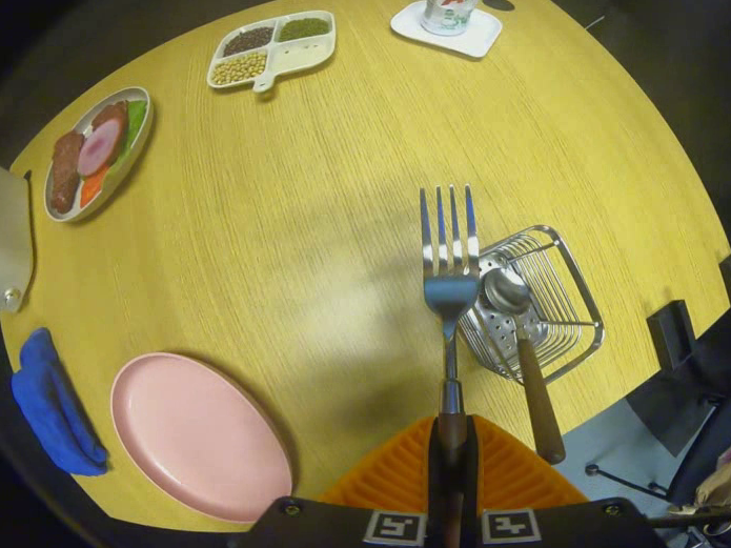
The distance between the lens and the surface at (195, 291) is 0.304m.
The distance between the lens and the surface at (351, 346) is 0.292m.
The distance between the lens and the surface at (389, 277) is 0.304m.
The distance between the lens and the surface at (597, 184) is 0.323m.
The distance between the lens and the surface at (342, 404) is 0.282m.
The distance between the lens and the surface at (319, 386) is 0.285m.
